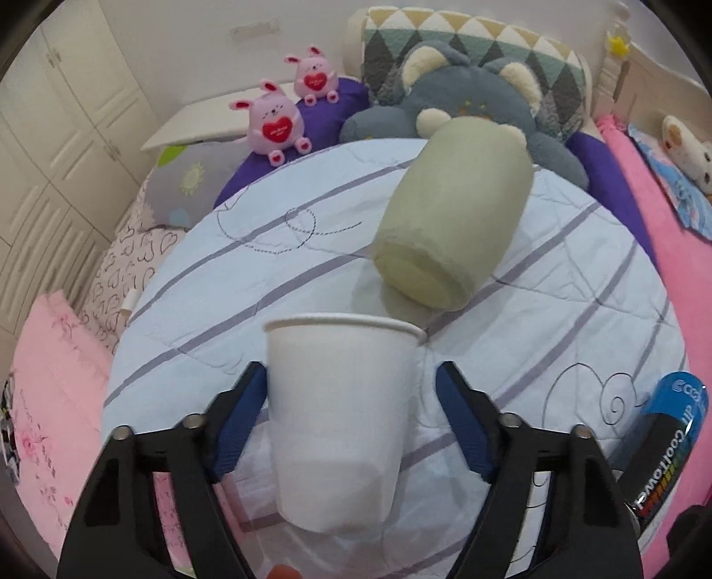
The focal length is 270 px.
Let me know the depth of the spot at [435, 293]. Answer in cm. Roughly 14 centimeters from the viewpoint.
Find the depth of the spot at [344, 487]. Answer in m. The depth is 0.08 meters.
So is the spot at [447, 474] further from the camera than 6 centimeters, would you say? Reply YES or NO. YES.
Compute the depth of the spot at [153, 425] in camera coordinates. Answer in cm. Around 14 centimeters.
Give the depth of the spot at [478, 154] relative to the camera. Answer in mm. Approximately 121 millimeters.
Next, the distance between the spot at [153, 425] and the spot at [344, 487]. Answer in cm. Looks like 15 centimeters.
